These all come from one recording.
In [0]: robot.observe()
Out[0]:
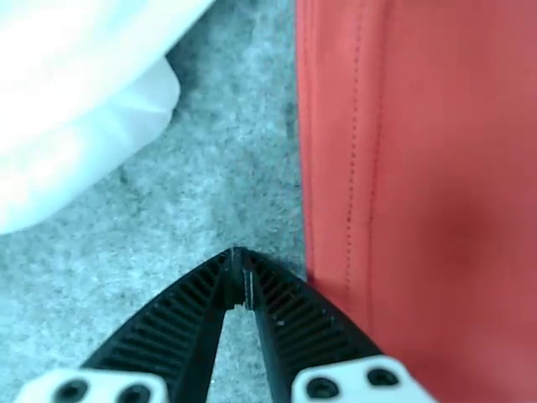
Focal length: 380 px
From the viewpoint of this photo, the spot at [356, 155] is 0.11 metres away.
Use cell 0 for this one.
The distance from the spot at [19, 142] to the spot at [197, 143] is 0.05 metres.
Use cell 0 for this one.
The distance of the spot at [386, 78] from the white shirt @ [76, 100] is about 0.07 metres.
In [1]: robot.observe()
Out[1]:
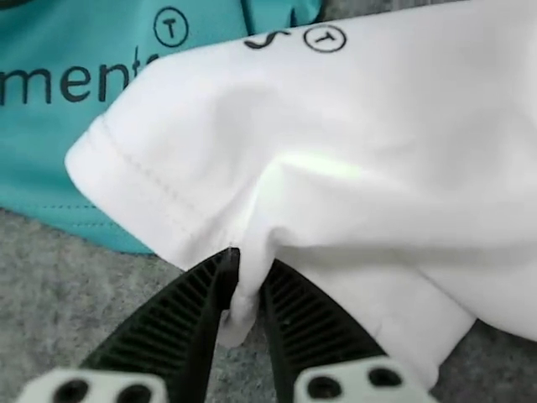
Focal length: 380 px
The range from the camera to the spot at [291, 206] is 0.12 metres.
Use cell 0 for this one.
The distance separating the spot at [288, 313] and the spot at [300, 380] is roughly 0.02 metres.
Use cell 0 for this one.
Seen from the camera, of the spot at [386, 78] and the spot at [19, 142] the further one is the spot at [386, 78].
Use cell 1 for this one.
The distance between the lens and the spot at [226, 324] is 0.12 metres.
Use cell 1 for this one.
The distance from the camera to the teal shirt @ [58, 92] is 0.14 metres.
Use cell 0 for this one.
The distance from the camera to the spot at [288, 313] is 0.10 metres.
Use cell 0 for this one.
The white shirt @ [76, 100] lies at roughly 0.07 metres from the camera.
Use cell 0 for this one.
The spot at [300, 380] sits 0.07 metres from the camera.
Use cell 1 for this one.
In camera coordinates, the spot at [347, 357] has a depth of 0.08 metres.
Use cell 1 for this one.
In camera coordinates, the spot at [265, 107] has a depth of 0.11 metres.
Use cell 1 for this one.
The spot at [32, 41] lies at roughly 0.13 metres from the camera.
